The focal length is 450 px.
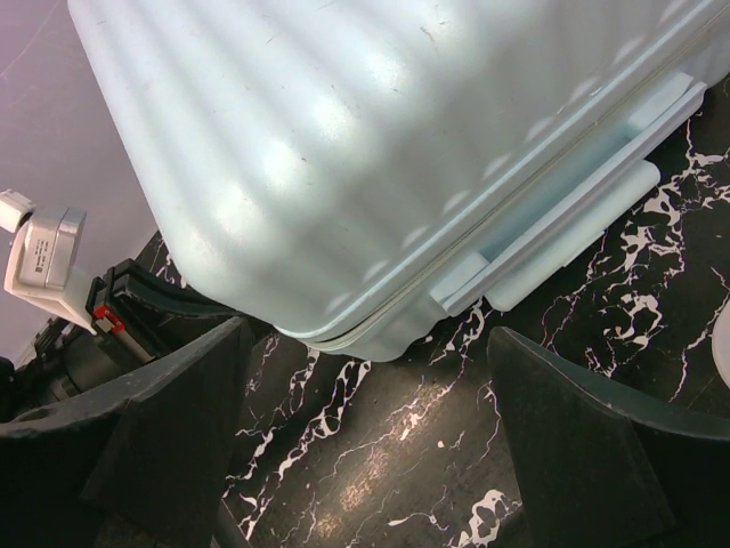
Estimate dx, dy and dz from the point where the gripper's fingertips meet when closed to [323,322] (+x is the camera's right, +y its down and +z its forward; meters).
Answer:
(-0.026, 0.007, 0.116)

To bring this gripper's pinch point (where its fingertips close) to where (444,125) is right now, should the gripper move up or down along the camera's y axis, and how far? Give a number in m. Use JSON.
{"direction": "up", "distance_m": 0.089}

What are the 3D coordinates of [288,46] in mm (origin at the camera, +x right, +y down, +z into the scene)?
(-41, -118, 225)

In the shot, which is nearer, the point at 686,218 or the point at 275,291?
the point at 275,291

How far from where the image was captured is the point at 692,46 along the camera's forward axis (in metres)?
0.272

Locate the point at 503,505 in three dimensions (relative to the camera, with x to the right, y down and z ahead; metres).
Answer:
(0.103, 0.173, 0.339)

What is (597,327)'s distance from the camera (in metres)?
0.351

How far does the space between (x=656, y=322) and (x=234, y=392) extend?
12.83 inches

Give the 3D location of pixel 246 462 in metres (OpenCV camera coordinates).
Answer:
(-0.123, 0.185, 0.447)

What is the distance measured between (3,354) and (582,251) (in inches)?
30.75

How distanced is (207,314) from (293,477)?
0.195m

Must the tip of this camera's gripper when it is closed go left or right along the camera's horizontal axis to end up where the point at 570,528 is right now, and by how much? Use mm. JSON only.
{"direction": "right", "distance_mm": 42}

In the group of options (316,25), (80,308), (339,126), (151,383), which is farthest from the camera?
(80,308)

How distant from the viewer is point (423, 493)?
36.7 cm

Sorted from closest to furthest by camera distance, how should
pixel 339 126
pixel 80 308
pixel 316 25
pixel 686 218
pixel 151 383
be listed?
pixel 151 383, pixel 339 126, pixel 316 25, pixel 80 308, pixel 686 218

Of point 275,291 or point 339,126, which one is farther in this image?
point 275,291

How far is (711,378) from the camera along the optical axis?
310mm

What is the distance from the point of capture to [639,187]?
1.125 ft

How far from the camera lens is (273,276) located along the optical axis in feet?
0.709

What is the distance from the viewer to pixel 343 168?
7.78 inches

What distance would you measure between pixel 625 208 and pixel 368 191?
248mm

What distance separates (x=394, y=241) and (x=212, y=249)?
9.2 centimetres

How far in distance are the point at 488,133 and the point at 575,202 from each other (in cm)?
12.6

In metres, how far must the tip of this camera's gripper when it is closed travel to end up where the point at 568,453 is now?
0.075

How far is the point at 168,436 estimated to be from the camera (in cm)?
9.2

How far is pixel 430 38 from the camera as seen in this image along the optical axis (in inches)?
7.47

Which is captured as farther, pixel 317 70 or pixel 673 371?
pixel 673 371
